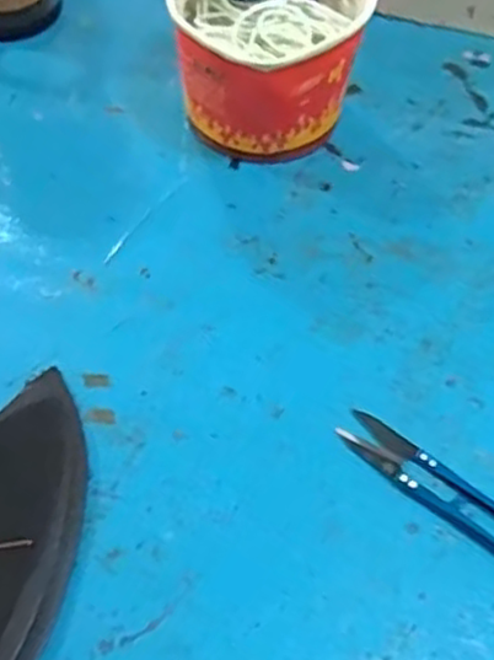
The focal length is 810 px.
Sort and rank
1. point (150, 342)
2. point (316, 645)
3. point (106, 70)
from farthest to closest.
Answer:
point (106, 70)
point (150, 342)
point (316, 645)

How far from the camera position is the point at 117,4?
59.2cm

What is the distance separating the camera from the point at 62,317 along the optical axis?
1.424 feet

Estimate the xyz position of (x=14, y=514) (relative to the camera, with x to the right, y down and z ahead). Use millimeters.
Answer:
(-102, 81, 348)

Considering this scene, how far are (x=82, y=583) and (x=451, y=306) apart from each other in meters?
0.245

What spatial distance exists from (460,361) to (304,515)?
0.405 ft

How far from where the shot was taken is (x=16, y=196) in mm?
487

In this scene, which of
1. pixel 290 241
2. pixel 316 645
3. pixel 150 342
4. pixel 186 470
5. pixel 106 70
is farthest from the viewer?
pixel 106 70

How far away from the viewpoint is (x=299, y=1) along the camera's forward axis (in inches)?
19.28

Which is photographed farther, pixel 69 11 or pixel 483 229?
pixel 69 11

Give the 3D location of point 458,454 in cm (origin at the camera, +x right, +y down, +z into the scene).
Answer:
(10.3, 6.0, 39.5)

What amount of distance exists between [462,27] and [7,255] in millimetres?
350

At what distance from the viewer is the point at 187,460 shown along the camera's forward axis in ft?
1.275

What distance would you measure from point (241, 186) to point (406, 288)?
117mm

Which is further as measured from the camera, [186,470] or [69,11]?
[69,11]

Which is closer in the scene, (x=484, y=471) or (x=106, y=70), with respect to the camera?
(x=484, y=471)

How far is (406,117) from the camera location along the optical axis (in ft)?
1.765

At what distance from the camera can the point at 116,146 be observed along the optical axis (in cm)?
50.8

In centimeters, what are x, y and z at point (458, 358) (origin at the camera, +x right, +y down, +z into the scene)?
(11.1, 1.5, 43.2)

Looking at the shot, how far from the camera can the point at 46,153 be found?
1.649 ft

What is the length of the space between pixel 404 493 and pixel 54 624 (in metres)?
0.170

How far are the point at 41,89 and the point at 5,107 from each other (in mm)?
27

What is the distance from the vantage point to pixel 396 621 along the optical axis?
0.348 m
